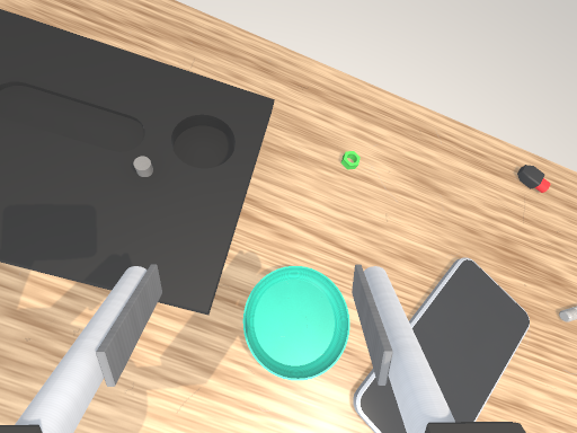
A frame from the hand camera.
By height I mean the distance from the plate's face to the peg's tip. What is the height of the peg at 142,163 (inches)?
0.4

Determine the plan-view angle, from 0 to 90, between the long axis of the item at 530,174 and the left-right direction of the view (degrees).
38

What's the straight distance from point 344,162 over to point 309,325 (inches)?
5.0

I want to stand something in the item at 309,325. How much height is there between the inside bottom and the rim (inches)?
0.3

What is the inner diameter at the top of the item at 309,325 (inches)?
2.6

